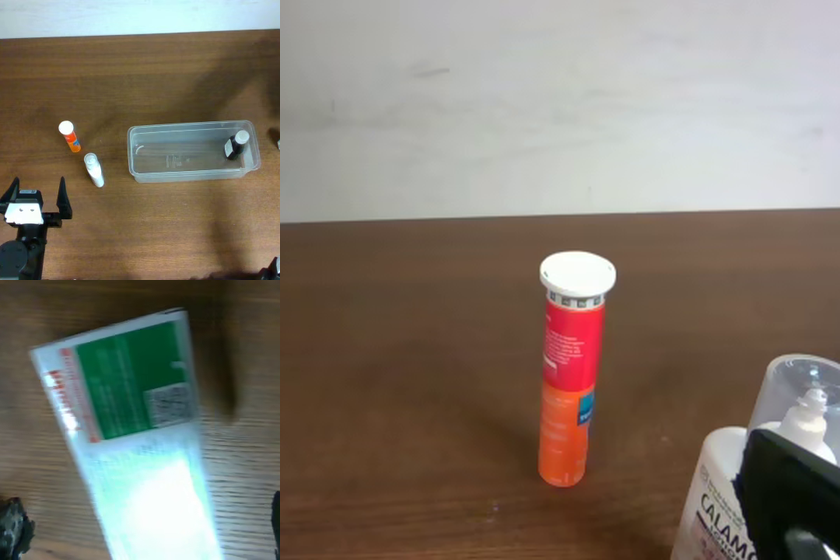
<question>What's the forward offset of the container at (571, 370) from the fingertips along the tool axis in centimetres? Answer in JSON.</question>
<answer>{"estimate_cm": 13.4}</answer>
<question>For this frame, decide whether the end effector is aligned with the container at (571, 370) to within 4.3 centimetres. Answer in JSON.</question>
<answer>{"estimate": false}</answer>
